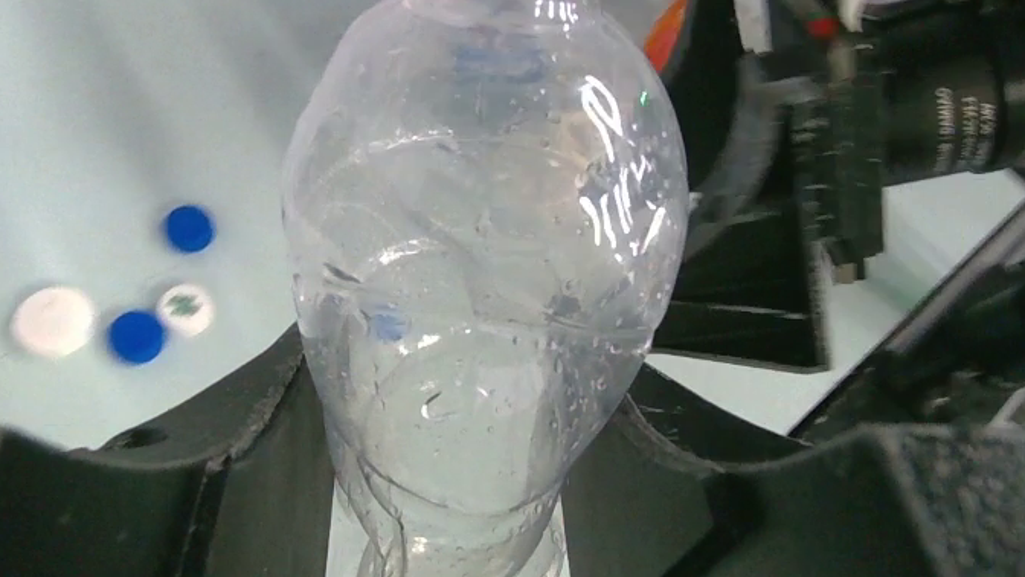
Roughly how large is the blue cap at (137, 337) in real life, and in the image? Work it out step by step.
Real size ≈ 3.2 cm
Edges: (125, 313), (149, 360)
Size in the image = √((149 − 125)² + (360 − 313)²) = 53 px
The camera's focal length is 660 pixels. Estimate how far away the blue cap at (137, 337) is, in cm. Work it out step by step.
Depth = focal length × real size / size in the image = 660 × 3.2 / 53 = 39.8 cm
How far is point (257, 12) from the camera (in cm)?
53.8
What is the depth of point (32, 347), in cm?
36.5
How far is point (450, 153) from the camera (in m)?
0.09
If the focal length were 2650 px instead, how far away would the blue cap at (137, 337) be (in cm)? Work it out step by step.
Depth = focal length × real size / size in the image = 2650 × 3.2 / 53 = 160.0 cm
